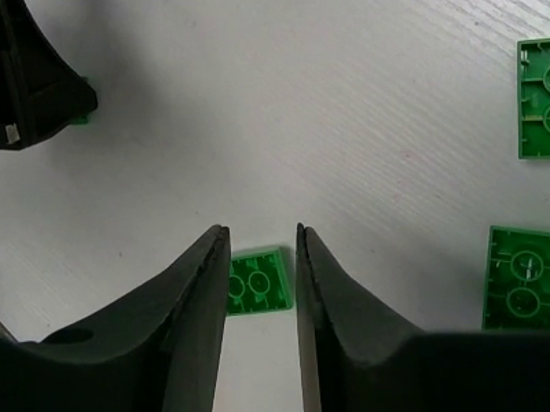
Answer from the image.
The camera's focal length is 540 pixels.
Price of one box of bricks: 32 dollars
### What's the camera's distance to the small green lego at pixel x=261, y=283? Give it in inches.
11.5 inches

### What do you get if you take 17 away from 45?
Taking 17 away from 45 leaves 28.

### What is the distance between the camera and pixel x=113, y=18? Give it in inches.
13.1 inches

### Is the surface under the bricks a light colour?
Yes, the surface is a pale grey.

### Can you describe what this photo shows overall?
Two black gripper fingers reach in from the bottom of the view, over a pale grey surface. One green toy brick lies between the fingers and two more are partly visible at the right edge. Another dark object is at the upper left, with a bit of green showing beside it.

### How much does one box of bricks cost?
32 dollars

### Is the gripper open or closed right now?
The gripper is open, with a gap between its two fingers.

